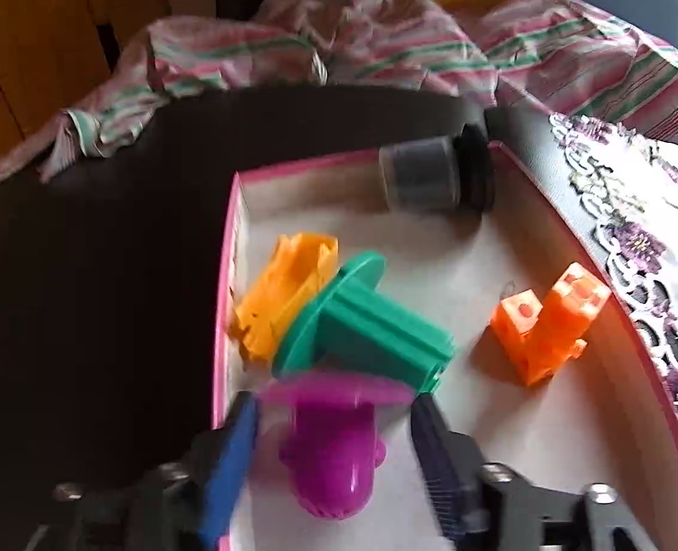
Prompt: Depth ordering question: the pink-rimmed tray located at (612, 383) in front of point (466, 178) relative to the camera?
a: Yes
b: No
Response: a: Yes

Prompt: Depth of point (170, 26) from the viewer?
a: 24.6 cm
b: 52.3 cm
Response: b: 52.3 cm

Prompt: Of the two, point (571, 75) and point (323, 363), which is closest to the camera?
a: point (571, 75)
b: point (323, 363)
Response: b: point (323, 363)

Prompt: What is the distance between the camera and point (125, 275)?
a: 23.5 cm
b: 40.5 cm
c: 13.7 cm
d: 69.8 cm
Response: a: 23.5 cm

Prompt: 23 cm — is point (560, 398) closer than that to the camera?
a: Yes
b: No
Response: a: Yes

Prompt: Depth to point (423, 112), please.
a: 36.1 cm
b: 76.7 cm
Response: a: 36.1 cm

